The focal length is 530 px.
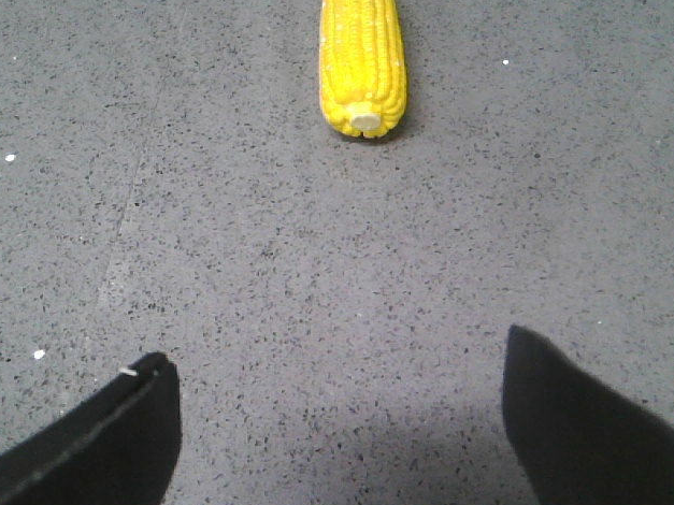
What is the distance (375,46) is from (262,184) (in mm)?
102

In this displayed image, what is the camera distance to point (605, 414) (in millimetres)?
83

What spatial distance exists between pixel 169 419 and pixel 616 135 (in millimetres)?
311

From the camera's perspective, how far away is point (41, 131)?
32.8 cm

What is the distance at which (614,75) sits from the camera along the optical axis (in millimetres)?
347

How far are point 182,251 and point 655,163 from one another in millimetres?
274

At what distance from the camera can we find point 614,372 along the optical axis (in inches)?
9.83

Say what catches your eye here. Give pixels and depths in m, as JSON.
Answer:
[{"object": "corn", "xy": [361, 61], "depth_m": 0.295}]

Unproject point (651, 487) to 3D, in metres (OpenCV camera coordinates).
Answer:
(0.039, 0.029, 0.067)

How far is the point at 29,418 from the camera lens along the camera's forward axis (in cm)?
24.4

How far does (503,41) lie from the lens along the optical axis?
36.5cm

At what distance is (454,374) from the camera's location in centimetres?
25.0

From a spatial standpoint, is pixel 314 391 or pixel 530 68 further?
pixel 530 68

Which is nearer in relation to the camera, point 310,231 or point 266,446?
point 266,446

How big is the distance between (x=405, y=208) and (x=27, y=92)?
257 millimetres

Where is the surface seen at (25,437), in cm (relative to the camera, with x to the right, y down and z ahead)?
(-13.9, 8.3, 23.9)

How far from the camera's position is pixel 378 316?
26.5 cm

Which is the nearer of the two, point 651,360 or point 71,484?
point 71,484
